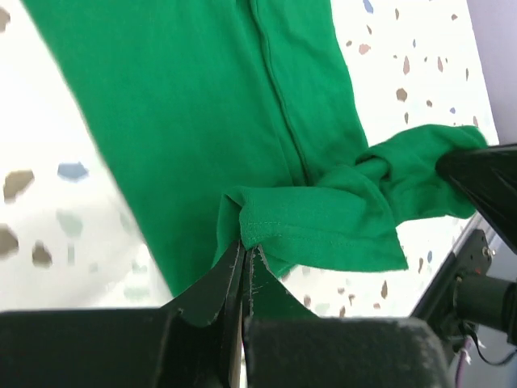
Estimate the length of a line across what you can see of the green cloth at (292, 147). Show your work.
Actual span ≈ 23.9 cm
Edges: (98, 147), (478, 147)
Span in pixels = 478 − 98 = 380 px
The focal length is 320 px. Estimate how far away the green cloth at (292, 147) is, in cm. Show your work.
Depth = focal length × actual span ÷ span in pixels = 320 × 23.9 ÷ 380 = 20.1 cm
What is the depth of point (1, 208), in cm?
15.9
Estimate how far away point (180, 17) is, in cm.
20.0
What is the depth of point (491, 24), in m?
0.451
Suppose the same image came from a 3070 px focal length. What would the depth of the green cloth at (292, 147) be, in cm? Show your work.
Depth = focal length × actual span ÷ span in pixels = 3070 × 23.9 ÷ 380 = 193.1 cm
